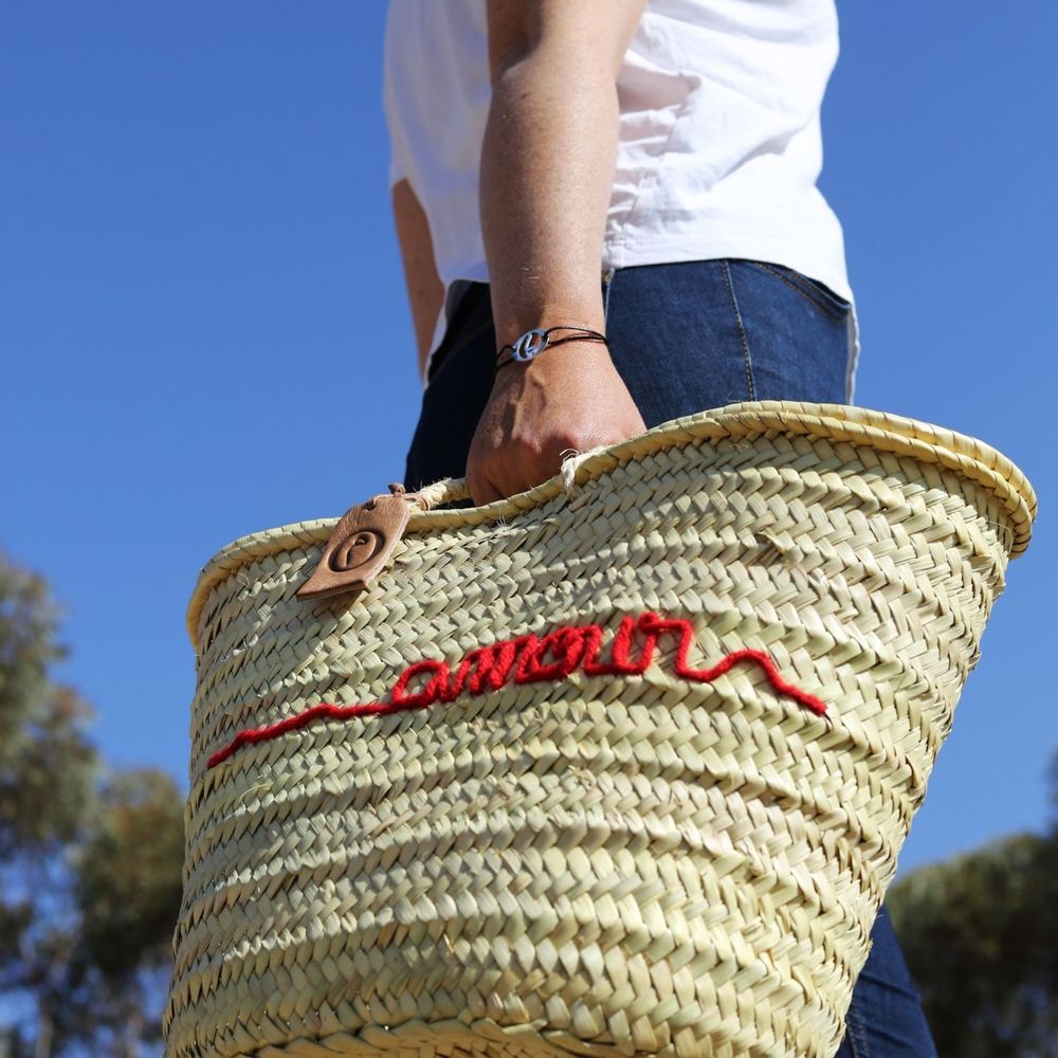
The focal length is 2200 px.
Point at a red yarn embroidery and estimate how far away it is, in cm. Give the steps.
Pixel: (533, 671)
Edges: (207, 764), (766, 654)
Span in the image = sqrt((766 - 207)^2 + (764 - 654)^2) = 570 px
True span ≈ 29.9 cm
Depth = focal length * true span / span in the image = 2200 * 29.9 / 570 = 115.4 cm
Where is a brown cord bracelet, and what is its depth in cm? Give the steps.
Pixel: (542, 343)
Edges: (496, 356), (604, 334)
Span in the image = sqrt((604 - 496)^2 + (356 - 334)^2) = 110 px
True span ≈ 6.4 cm
Depth = focal length * true span / span in the image = 2200 * 6.4 / 110 = 128.0 cm
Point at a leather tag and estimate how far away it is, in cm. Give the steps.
Pixel: (358, 547)
Edges: (312, 598), (403, 494)
Span in the image = sqrt((403 - 312)^2 + (598 - 494)^2) = 138 px
True span ≈ 7.9 cm
Depth = focal length * true span / span in the image = 2200 * 7.9 / 138 = 125.9 cm
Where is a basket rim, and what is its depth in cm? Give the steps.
Pixel: (676, 433)
Edges: (200, 572), (1000, 452)
Span in the image = sqrt((1000 - 200)^2 + (572 - 452)^2) = 809 px
True span ≈ 42.9 cm
Depth = focal length * true span / span in the image = 2200 * 42.9 / 809 = 116.7 cm
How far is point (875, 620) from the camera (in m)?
1.126
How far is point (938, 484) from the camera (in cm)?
114.7
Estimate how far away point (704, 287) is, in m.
1.352
